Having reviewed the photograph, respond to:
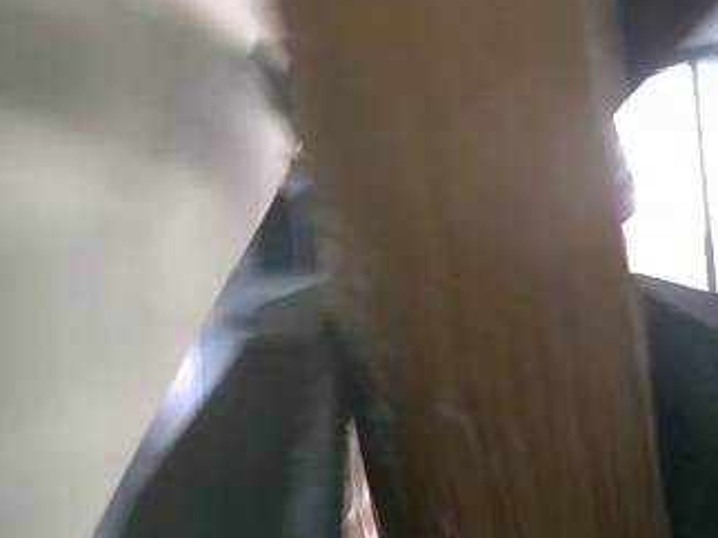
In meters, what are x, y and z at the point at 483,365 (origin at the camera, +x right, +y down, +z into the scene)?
(0.010, 0.008, 0.070)

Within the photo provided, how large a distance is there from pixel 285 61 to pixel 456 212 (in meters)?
0.018

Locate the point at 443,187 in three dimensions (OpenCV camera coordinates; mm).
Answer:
(7, -6, 68)

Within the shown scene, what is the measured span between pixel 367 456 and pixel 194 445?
0.057 ft

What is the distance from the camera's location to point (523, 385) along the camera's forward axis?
7.0 centimetres

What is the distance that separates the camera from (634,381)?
6.9 centimetres

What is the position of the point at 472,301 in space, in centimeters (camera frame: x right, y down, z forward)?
(0.9, 0.3, 6.9)

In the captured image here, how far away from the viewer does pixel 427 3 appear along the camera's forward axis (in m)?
0.065

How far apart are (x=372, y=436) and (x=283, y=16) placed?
0.036m

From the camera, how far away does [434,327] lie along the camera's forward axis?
7.0 cm

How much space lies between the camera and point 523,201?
0.067 metres

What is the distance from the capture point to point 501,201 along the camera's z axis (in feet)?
0.221

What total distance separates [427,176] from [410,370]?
0.016 metres

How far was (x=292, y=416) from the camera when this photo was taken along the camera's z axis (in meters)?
0.068

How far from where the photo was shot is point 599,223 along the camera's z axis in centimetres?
6.7

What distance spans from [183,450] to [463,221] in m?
0.027

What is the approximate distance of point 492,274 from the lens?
0.225ft
